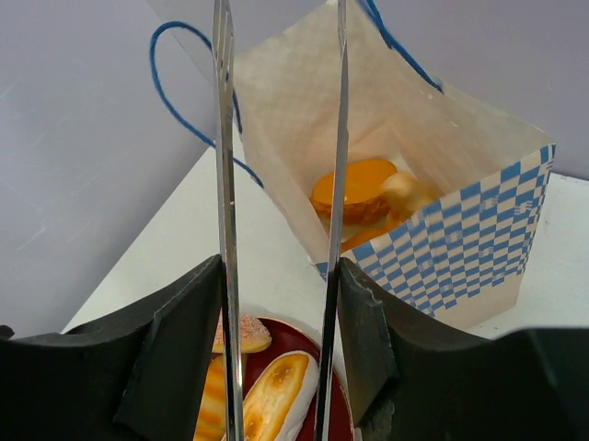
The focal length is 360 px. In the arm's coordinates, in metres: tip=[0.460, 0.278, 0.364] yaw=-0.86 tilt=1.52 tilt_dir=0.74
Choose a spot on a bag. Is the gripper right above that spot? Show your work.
Bag: at (455, 261)
Spot straight below the gripper: (413, 402)
Gap right in the picture ≈ 0.072 m
Gap up in the picture ≈ 0.064 m
Picture right, in the arm's axes = (cos(yaw), sin(yaw)) = (cos(-0.86), sin(-0.86)) = (0.652, -0.758)
Picture up, in the arm's axes = (-sin(yaw), cos(yaw)) = (0.758, 0.652)
Move = gap right · picture right + gap up · picture up = 0.072 · (0.652, -0.758) + 0.064 · (0.758, 0.652) = (0.095, -0.013) m
Goal = tip + move = (0.460, 0.278) + (0.095, -0.013) = (0.555, 0.265) m
Distance to move = √(0.095² + (-0.013)²) = 0.096 m
Lined up (within 0.02 m)? 0.096 ≥ 0.02, so no
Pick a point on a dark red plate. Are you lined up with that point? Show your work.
Dark red plate: at (289, 339)
Spot straight below the gripper: (413, 402)
Gap right in the picture ≈ -0.147 m
Gap up in the picture ≈ 0.085 m
Picture right, in the arm's axes = (cos(yaw), sin(yaw)) = (cos(-0.86), sin(-0.86)) = (0.652, -0.758)
Picture up, in the arm's axes = (-sin(yaw), cos(yaw)) = (0.758, 0.652)
Move = gap right · picture right + gap up · picture up = -0.147 · (0.652, -0.758) + 0.085 · (0.758, 0.652) = (-0.031, 0.167) m
Goal = tip + move = (0.460, 0.278) + (-0.031, 0.167) = (0.429, 0.445) m
Distance to move = √((-0.031)² + 0.167²) = 0.170 m
Lined up (within 0.02 m)? 0.170 ≥ 0.02, so no
